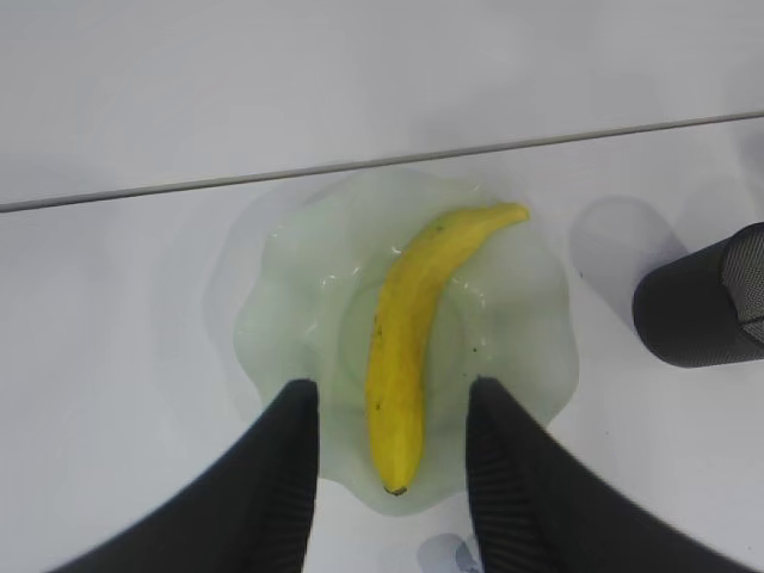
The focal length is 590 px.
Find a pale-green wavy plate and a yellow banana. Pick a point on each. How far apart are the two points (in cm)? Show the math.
Pale-green wavy plate: pixel (285, 257), depth ~ 38.9 cm
Yellow banana: pixel (413, 342), depth ~ 38.5 cm
Difference in the image plane ~ 10.1 cm
Depth difference = 38.9 - 38.5 = 0.4 cm
Total distance = sqrt(difference in the image plane**2 + depth difference**2) = sqrt(10.1**2 + 0.4**2) = 10.1 cm
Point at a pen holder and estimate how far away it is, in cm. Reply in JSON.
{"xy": [704, 318], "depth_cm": 36.8}
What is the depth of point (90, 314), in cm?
41.1
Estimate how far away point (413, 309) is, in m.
0.389
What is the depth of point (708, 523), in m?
0.416
